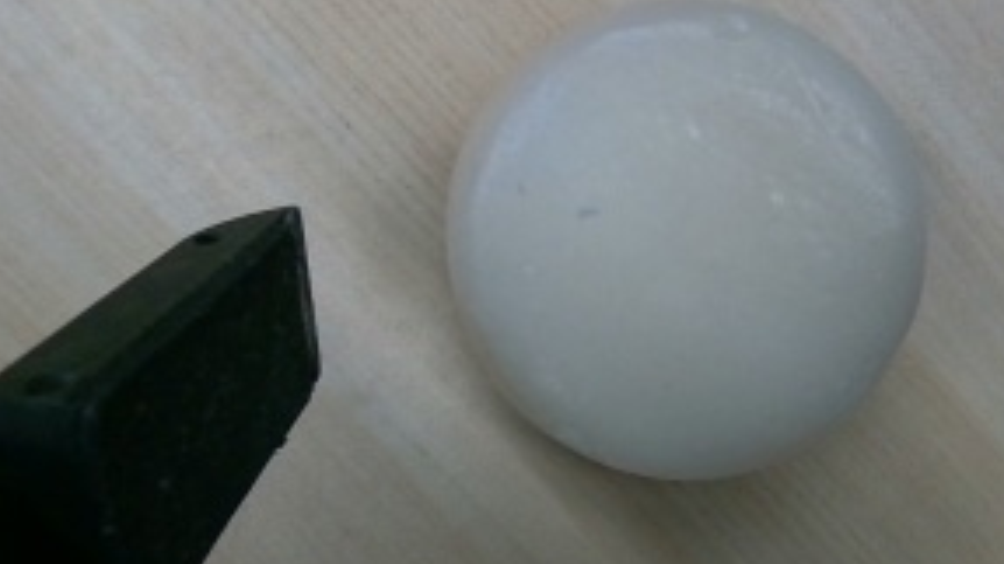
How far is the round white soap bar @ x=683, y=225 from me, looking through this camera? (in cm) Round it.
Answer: 10 cm
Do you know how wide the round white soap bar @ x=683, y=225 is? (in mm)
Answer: 63 mm
